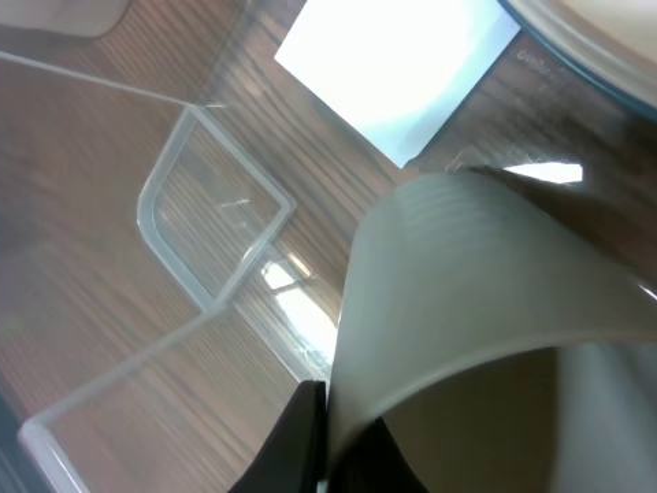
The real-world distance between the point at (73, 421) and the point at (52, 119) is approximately 20.6 centimeters.
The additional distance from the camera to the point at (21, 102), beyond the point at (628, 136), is 14.0 centimeters.
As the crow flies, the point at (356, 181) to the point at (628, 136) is 9.1 centimeters.
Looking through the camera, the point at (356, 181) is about 17.7 centimeters away.
